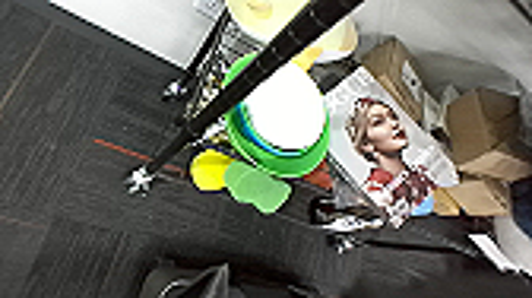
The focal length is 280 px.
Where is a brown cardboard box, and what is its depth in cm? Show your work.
Pixel: (482, 112)
Opposite edges: (478, 89), (494, 176)
Apparent span = √((494 − 478)² + (176 − 89)²) = 88 px
Physical span ≈ 19.1 cm
Distance = focal length × physical span ÷ apparent span = 280 × 19.1 ÷ 88 = 60.8 cm
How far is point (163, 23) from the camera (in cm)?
83.0
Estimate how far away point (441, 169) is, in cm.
52.9
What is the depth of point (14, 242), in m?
0.74
